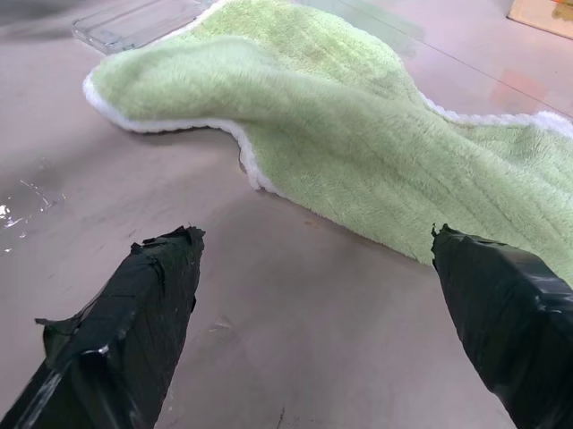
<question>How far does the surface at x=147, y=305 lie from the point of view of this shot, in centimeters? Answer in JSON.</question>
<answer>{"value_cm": 6.5}</answer>
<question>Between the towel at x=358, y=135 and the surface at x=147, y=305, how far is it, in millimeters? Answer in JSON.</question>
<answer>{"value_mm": 132}</answer>
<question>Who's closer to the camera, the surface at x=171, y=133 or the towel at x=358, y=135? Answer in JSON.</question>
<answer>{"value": "towel at x=358, y=135"}</answer>
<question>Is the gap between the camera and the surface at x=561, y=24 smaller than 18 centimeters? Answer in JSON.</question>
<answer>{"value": false}</answer>
